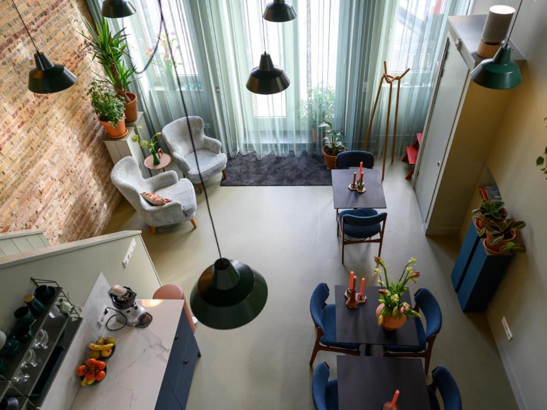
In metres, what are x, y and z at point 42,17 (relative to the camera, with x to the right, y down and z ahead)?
(-2.70, -2.19, 4.74)

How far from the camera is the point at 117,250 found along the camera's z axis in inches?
150

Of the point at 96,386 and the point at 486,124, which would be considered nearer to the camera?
the point at 96,386

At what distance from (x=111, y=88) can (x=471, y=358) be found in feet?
19.3

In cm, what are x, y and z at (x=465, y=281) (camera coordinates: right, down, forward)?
(207, 83, 429)

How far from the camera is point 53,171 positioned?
188 inches

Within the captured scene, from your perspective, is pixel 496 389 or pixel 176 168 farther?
pixel 176 168

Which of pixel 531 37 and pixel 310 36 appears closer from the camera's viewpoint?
pixel 531 37

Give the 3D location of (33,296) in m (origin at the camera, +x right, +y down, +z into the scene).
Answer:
(-1.68, 0.64, 2.85)

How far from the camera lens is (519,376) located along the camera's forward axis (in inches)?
142

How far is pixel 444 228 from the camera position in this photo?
16.9 ft

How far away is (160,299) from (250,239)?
1.88 meters

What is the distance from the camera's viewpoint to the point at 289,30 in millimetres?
5645

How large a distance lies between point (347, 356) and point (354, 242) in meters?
1.72

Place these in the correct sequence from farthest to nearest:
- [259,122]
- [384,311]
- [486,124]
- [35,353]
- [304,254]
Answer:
[259,122] → [304,254] → [486,124] → [384,311] → [35,353]

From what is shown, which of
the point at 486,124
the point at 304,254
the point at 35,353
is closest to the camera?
the point at 35,353

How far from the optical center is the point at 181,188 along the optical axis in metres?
5.78

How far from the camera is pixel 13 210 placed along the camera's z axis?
162 inches

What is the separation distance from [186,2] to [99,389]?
483 centimetres

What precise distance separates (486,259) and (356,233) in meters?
1.43

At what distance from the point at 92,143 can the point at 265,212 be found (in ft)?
8.57

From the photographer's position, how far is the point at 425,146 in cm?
540

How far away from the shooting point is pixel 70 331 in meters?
3.06
